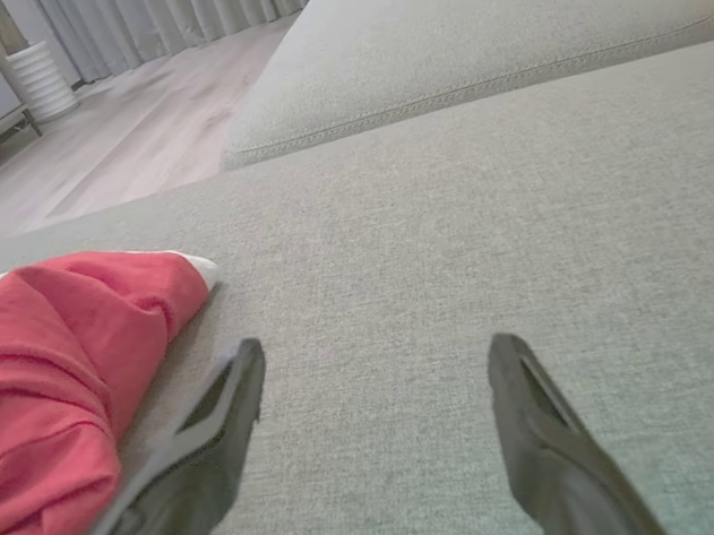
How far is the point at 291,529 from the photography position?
0.15 meters

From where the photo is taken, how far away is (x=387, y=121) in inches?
22.56

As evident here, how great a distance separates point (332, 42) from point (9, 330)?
63.4 cm

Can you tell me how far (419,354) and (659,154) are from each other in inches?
5.89

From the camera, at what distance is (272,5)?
3535mm

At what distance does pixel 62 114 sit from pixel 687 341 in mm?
3584

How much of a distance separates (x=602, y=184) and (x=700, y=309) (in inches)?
3.30

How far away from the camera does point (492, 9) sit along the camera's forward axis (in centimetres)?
61.9

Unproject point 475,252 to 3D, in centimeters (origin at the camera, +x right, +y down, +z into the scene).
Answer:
(4.8, -0.6, 22.6)

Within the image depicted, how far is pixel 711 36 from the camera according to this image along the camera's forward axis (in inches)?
20.27

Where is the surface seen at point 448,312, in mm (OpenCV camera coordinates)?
(34, 17, 203)

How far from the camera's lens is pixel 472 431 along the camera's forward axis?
162mm

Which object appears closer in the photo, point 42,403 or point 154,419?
point 42,403

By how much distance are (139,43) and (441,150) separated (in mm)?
3938

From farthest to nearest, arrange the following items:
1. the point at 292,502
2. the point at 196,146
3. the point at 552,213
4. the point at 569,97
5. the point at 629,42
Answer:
the point at 196,146 > the point at 629,42 > the point at 569,97 > the point at 552,213 > the point at 292,502

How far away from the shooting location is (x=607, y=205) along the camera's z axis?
22.8cm

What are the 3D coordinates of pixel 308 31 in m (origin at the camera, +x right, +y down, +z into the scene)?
(-0.072, -0.353, 0.862)

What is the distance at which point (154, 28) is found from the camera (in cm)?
366.2

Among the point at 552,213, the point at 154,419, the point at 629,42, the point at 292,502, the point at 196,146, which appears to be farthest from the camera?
the point at 196,146

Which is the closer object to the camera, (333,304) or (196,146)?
(333,304)

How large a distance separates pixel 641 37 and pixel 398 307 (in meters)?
0.45

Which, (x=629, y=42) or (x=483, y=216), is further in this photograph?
(x=629, y=42)

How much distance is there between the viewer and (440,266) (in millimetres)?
227
